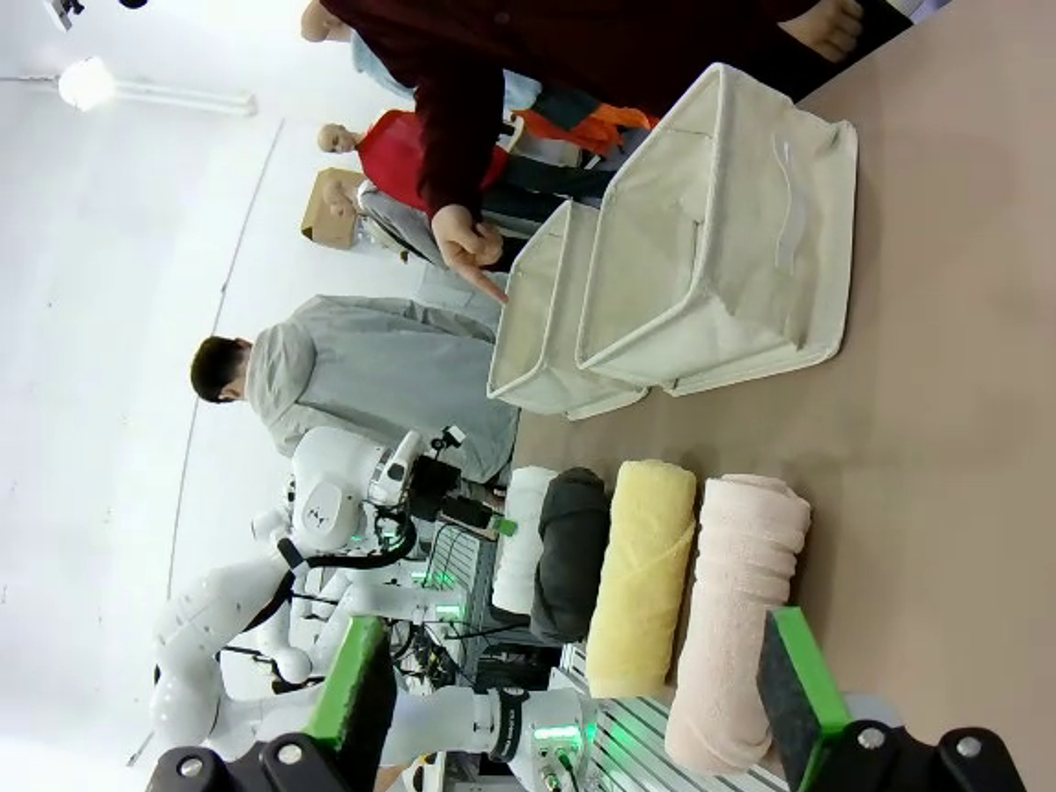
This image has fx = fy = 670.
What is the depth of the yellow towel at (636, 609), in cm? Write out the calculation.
Real size ≈ 21.8 cm
Edges: (621, 697), (662, 464)
Apparent size = sqrt((662 - 621)^2 + (697 - 464)^2) = 237 px
Depth = focal length * real size / apparent size = 670 * 21.8 / 237 = 61.6 cm
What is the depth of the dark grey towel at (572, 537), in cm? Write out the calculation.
Real size ≈ 20.8 cm
Edges: (563, 641), (579, 469)
Apparent size = sqrt((579 - 563)^2 + (641 - 469)^2) = 173 px
Depth = focal length * real size / apparent size = 670 * 20.8 / 173 = 80.6 cm
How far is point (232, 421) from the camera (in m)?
4.408
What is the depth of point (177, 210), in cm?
416.1
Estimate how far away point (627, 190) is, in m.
0.694
